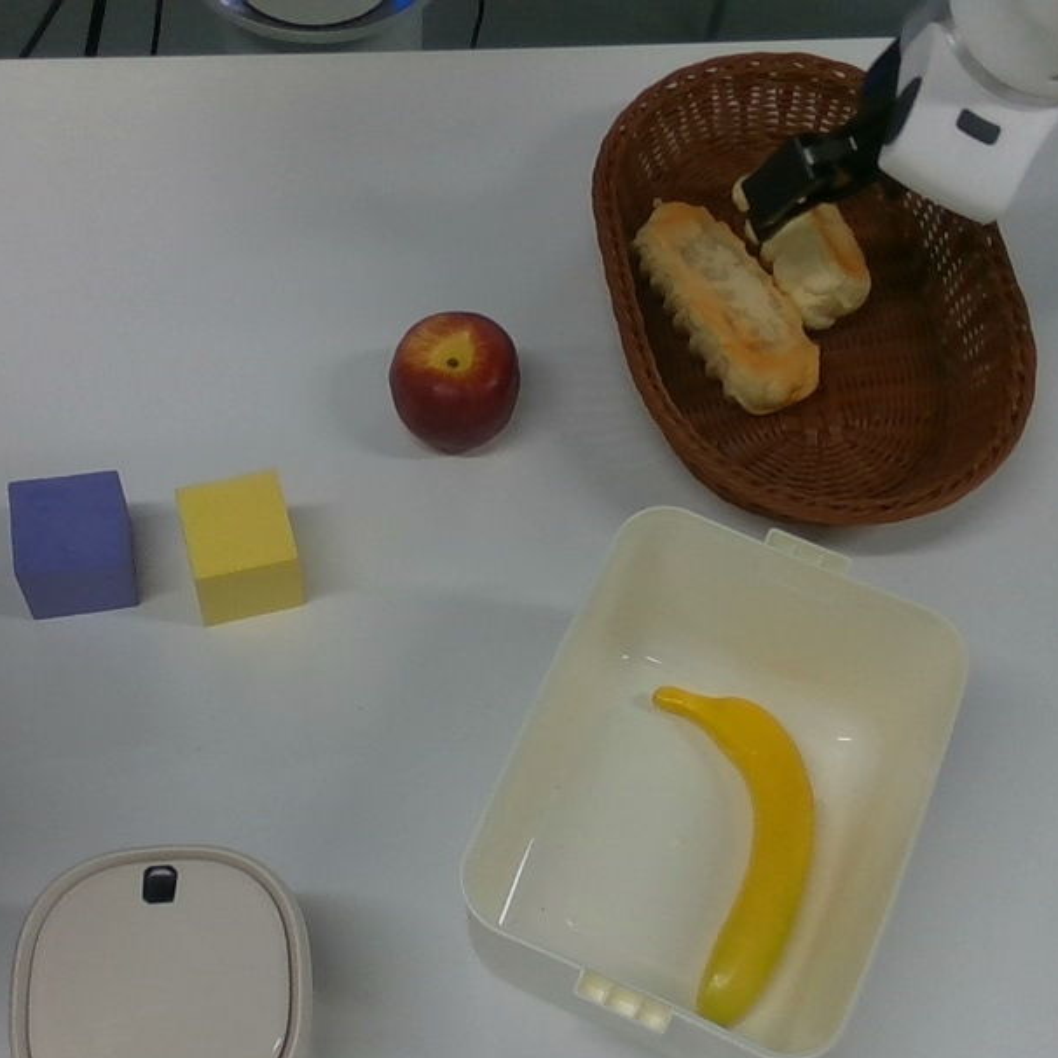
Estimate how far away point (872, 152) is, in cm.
82.9
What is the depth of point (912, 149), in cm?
73.1
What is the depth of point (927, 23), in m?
0.741
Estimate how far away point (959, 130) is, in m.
0.731
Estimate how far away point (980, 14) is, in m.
0.706
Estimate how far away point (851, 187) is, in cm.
85.7
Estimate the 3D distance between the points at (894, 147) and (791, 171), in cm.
11.0
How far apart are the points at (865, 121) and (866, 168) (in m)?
0.039
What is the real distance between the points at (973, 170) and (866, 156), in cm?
10.6
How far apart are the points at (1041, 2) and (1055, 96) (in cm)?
6.6
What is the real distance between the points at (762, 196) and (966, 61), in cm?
16.1
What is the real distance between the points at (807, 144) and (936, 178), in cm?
10.8
